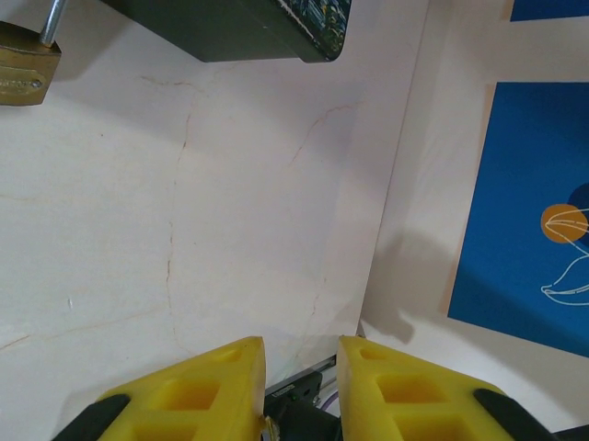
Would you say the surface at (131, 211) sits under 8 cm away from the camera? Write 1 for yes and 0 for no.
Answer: 0
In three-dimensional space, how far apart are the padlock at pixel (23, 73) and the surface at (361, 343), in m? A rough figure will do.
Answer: ~0.14 m
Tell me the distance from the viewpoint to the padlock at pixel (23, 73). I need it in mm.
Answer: Depth: 124 mm.
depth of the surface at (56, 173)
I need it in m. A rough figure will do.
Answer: Close to 0.16 m.
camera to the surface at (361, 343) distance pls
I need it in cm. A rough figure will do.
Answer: Close to 9 cm.
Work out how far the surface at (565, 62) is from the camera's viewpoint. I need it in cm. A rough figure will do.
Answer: I'd estimate 59 cm.
